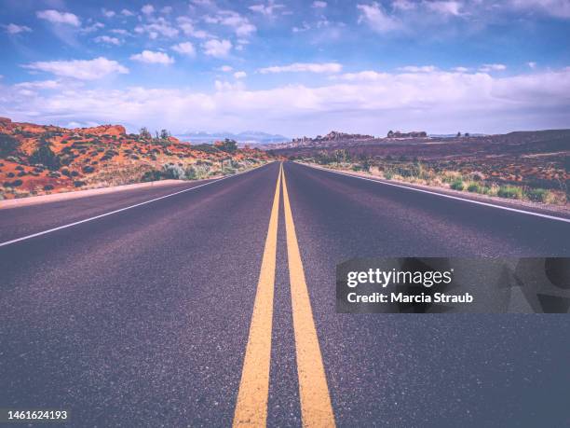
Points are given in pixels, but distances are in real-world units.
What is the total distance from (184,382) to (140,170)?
118 feet

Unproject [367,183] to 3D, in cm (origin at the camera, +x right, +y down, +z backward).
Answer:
(438, -163, -1623)

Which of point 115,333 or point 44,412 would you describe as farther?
point 115,333

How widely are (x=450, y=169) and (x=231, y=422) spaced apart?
38.1 metres

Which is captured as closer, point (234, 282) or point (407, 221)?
point (234, 282)

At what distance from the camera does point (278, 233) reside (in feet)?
18.2

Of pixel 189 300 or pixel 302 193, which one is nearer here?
pixel 189 300

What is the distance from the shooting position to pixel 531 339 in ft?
7.02

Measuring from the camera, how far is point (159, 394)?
1.71m

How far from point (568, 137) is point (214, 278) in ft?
339

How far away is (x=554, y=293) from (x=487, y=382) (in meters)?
1.74

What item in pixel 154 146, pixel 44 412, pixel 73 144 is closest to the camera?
pixel 44 412

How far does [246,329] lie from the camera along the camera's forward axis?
230cm

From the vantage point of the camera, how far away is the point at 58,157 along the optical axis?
35.1 m

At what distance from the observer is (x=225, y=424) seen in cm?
150

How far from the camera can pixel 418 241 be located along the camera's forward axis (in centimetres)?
469

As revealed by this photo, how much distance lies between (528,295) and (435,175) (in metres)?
19.3

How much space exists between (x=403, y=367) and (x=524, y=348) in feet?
2.91

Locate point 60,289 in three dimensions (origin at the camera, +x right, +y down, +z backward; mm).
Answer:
(-2385, 800, -3242)

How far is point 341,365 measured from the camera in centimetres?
192

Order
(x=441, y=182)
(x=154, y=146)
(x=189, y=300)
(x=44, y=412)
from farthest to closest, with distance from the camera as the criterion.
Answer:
(x=154, y=146) → (x=441, y=182) → (x=189, y=300) → (x=44, y=412)

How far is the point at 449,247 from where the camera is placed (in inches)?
171

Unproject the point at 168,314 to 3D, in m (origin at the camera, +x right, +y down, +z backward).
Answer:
(-0.99, 0.86, -2.60)
